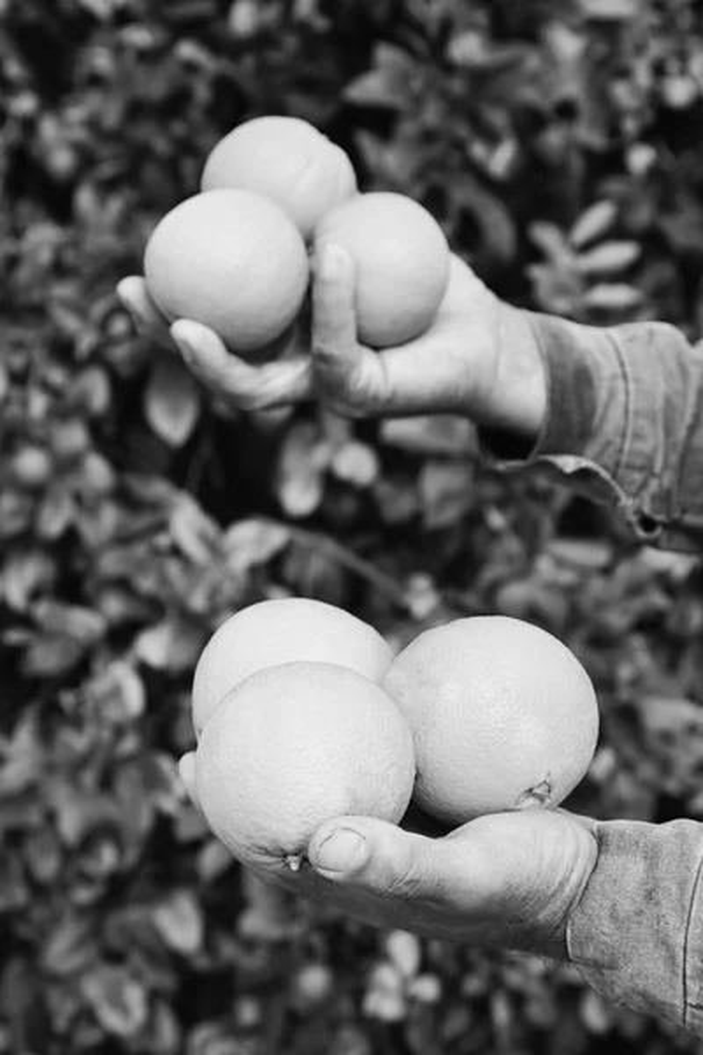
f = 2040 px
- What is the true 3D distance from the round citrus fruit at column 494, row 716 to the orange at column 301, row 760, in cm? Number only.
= 8.3
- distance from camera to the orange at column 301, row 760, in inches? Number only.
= 28.3
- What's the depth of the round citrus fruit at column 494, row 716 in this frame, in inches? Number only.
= 30.0
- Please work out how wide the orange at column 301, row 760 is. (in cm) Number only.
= 7.8
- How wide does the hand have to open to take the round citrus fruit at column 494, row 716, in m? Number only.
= 0.082
